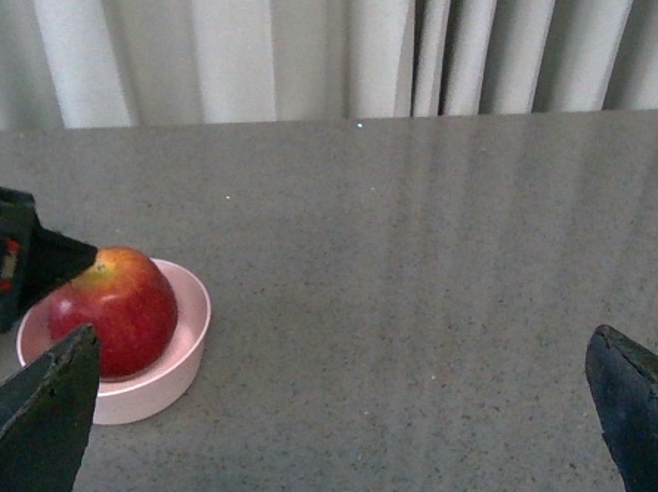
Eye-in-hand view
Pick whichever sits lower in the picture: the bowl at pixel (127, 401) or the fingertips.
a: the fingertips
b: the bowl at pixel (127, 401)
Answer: b: the bowl at pixel (127, 401)
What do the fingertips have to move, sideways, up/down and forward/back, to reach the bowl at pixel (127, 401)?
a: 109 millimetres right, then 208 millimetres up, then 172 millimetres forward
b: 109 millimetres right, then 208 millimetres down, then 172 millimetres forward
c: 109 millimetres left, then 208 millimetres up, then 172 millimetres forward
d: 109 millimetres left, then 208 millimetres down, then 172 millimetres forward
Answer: d: 109 millimetres left, then 208 millimetres down, then 172 millimetres forward
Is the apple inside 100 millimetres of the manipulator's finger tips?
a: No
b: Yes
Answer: a: No
